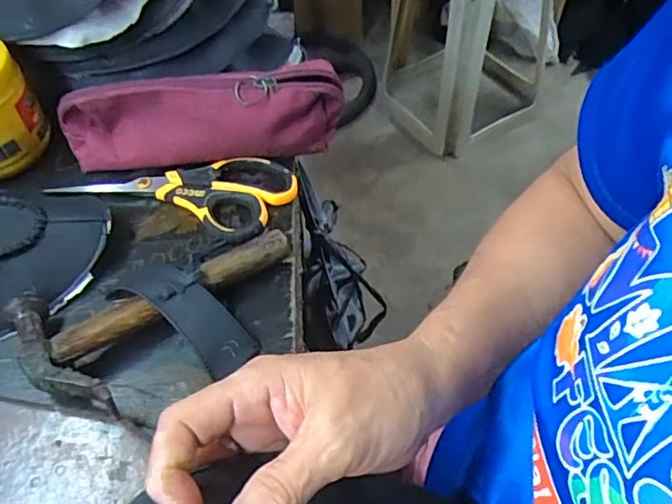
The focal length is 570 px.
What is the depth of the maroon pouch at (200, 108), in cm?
47.3
